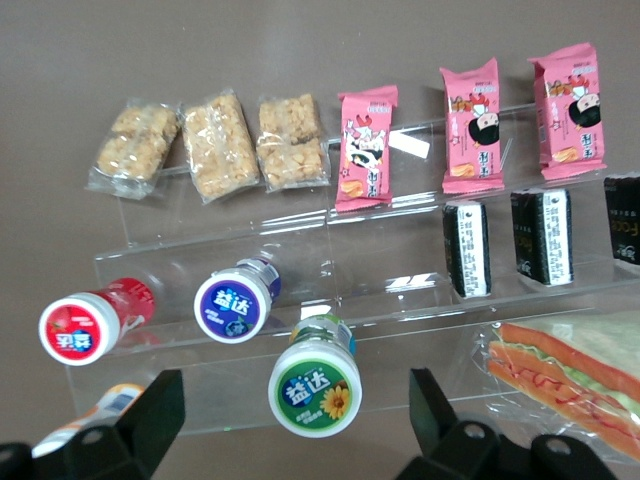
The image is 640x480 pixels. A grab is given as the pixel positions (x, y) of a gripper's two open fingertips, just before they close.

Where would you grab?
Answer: [[331, 152], [396, 154]]

